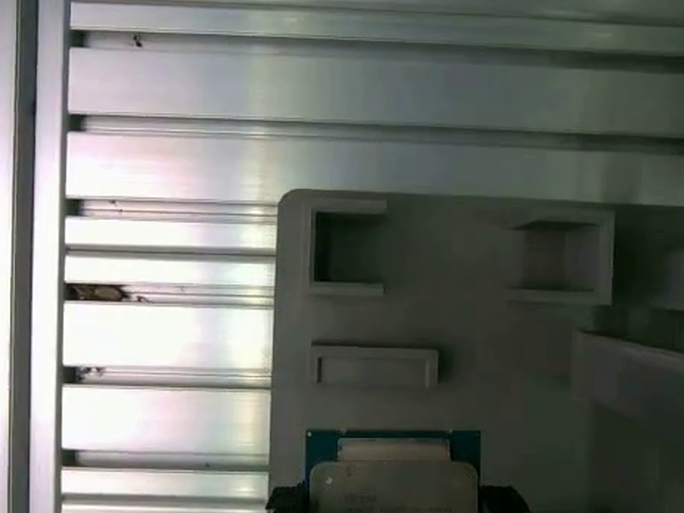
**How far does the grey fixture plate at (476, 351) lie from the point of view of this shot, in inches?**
about 10.6 inches

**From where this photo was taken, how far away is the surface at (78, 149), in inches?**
about 10.9 inches

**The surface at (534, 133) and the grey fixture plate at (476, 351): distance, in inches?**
about 4.2 inches

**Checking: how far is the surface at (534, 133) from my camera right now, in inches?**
about 11.0 inches

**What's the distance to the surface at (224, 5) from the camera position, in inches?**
about 11.0 inches

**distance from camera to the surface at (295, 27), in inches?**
about 11.0 inches

